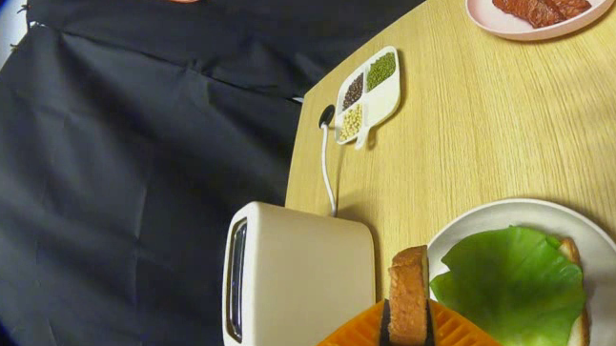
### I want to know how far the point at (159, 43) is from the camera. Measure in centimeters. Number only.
86.7

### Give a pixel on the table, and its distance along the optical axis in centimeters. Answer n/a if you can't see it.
(552, 109), 20.5 centimeters

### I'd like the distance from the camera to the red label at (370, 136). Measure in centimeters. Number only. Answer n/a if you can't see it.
n/a

